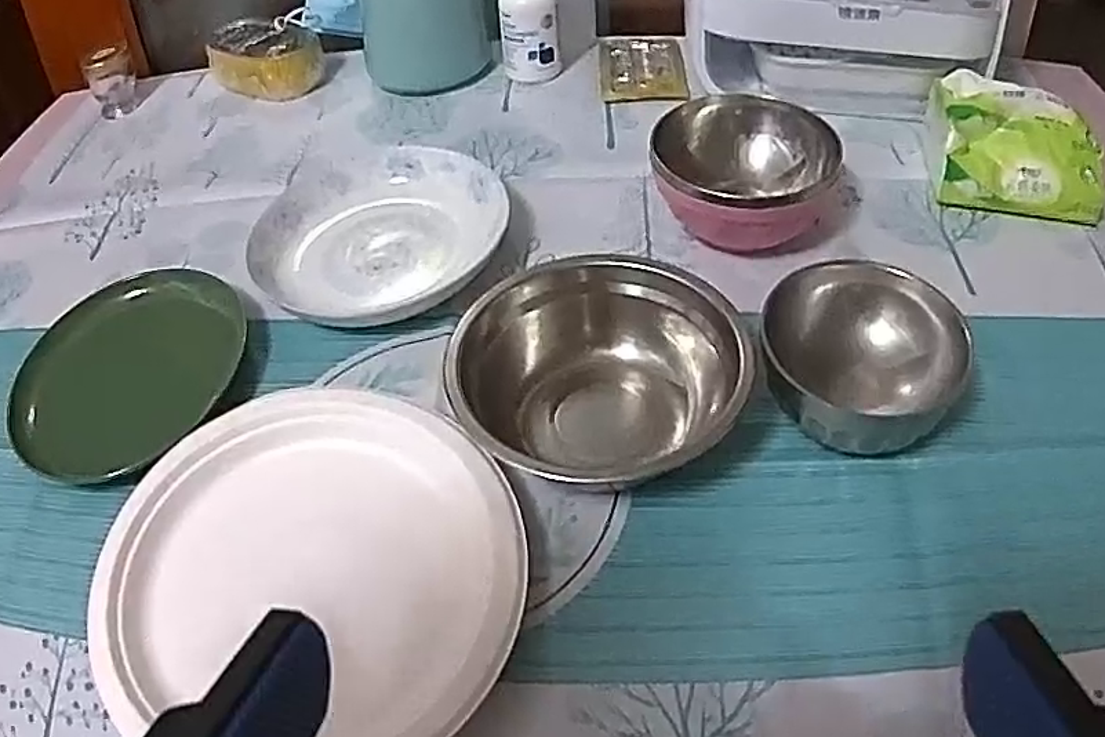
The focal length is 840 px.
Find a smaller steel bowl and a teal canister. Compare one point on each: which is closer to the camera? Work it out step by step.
Smaller steel bowl: at (868, 356), depth ~ 43.9 cm
Teal canister: at (424, 26), depth ~ 64.1 cm
Compare the depths: 43.9 < 64.1
Answer: smaller steel bowl
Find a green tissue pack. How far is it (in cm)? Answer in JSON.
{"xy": [1022, 151], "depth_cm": 54.9}
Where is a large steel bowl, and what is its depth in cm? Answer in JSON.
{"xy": [600, 369], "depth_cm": 46.5}
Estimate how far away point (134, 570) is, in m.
0.36
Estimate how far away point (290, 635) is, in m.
0.10
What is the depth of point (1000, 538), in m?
0.40
